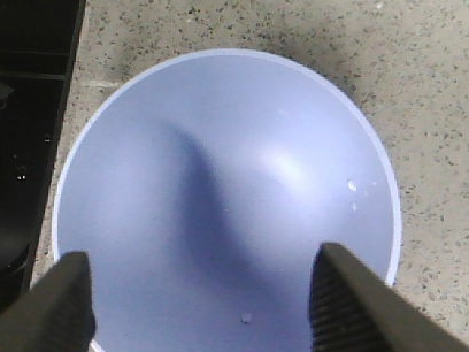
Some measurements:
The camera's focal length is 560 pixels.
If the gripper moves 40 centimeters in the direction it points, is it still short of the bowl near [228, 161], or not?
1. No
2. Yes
1
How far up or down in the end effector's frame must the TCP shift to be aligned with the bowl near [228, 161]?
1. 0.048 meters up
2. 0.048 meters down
2
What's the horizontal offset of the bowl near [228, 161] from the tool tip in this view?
0.014 meters to the right
